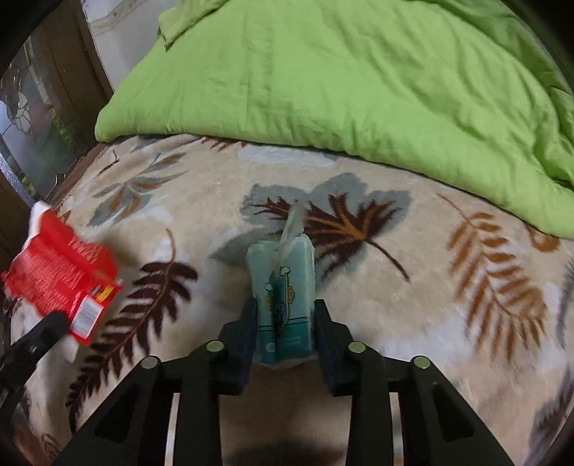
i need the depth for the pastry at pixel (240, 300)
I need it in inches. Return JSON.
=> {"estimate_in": null}
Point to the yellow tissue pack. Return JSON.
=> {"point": null}
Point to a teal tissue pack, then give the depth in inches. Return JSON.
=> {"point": [283, 272], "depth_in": 4.6}
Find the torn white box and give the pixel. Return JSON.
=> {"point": null}
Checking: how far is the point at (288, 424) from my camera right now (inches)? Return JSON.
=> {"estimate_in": 4.0}
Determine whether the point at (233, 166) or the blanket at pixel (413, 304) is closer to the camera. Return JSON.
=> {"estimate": "blanket at pixel (413, 304)"}
